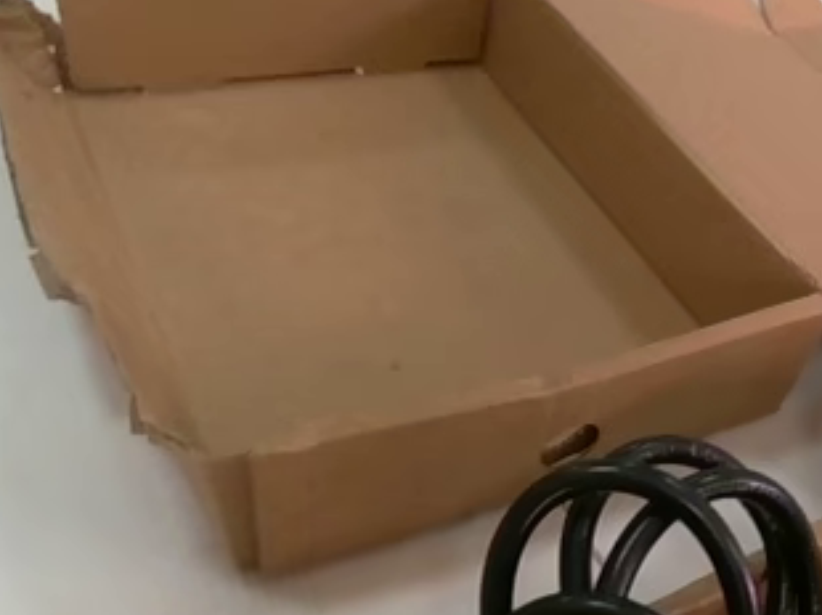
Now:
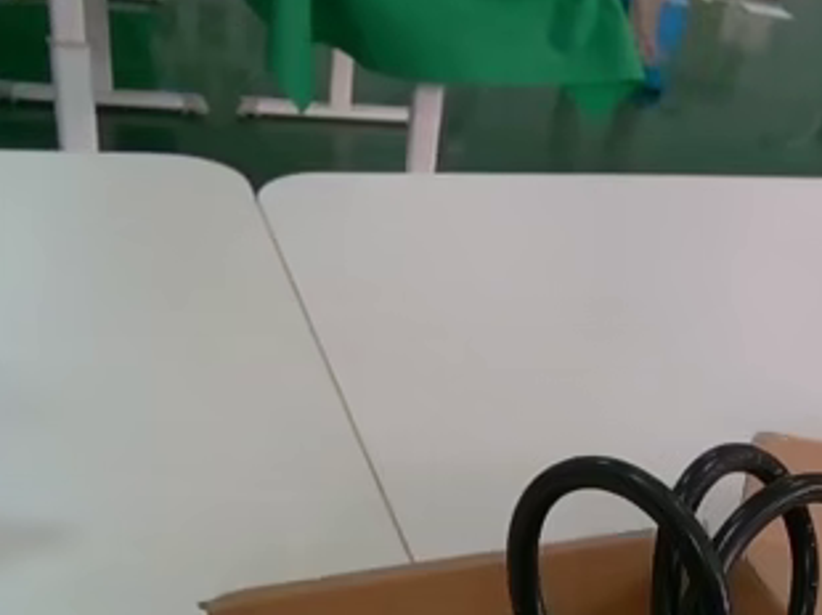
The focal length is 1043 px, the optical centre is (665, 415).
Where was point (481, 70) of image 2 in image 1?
out of view
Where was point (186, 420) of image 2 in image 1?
out of view
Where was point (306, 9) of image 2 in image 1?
out of view
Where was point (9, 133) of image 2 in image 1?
out of view
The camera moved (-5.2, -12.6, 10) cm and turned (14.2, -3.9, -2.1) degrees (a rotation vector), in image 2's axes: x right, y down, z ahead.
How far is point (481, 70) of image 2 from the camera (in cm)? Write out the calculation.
Match in image 1: out of view, so can't triangulate
Estimated depth ≈ 171.1 cm
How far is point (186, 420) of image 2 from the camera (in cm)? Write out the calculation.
Match in image 1: out of view, so can't triangulate
Estimated depth ≈ 45.3 cm
